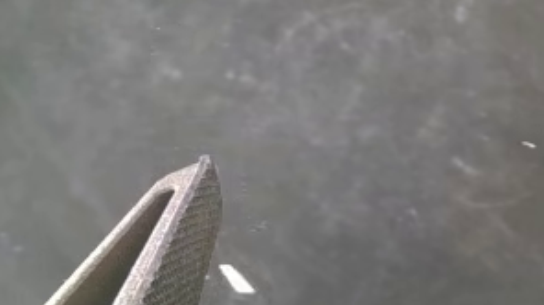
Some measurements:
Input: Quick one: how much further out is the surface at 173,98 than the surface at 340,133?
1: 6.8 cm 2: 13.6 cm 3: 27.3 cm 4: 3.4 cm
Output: 1: 6.8 cm
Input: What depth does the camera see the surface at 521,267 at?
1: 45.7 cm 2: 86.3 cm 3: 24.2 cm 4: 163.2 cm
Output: 3: 24.2 cm
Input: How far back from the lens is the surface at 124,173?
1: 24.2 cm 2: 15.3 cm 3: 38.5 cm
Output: 3: 38.5 cm
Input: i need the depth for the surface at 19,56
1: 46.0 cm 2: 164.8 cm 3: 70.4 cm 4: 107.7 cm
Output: 1: 46.0 cm
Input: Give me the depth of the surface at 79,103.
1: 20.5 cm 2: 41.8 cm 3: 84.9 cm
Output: 2: 41.8 cm
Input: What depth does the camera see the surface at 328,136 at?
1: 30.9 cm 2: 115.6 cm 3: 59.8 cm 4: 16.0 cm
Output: 1: 30.9 cm
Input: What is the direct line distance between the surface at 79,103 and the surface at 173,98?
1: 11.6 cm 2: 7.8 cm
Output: 2: 7.8 cm
